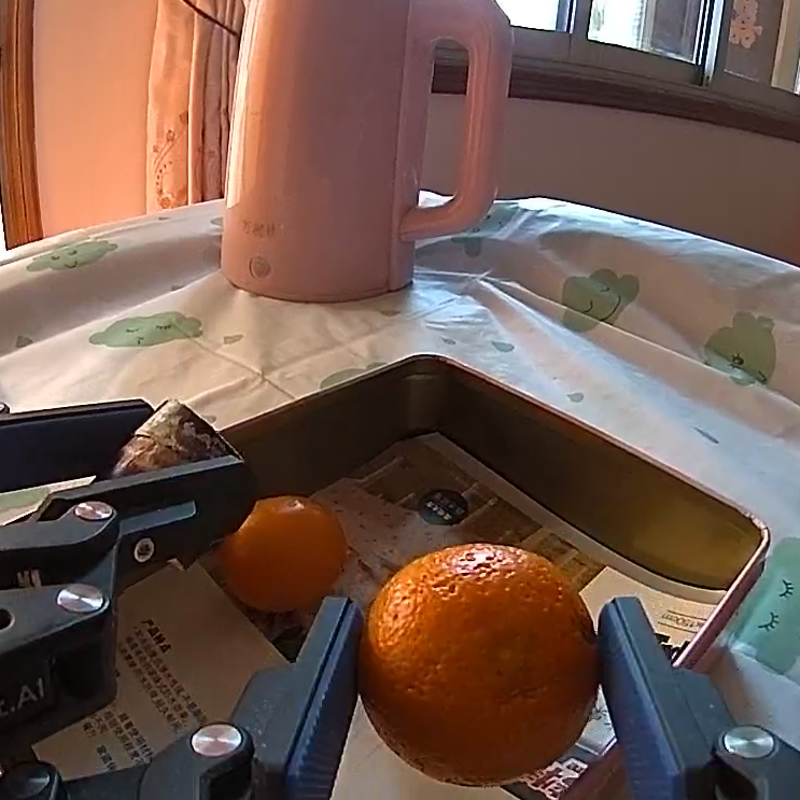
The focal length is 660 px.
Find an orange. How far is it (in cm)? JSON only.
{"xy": [477, 644], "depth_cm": 10.3}
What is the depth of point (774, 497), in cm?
26.7
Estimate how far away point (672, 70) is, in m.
1.465
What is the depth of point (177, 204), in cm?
87.0
